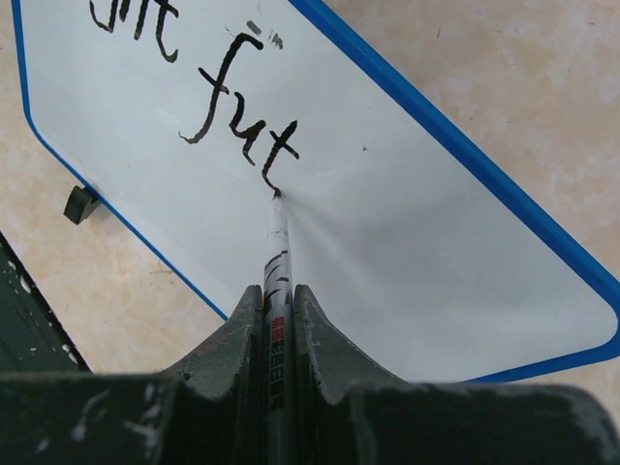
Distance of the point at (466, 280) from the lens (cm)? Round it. 16 centimeters.
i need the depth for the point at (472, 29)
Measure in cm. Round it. 31 centimeters.
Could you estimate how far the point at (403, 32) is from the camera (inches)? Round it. 12 inches.
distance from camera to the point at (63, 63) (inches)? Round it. 9 inches.
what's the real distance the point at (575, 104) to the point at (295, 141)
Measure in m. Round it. 0.26 meters.
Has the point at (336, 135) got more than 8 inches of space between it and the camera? No.
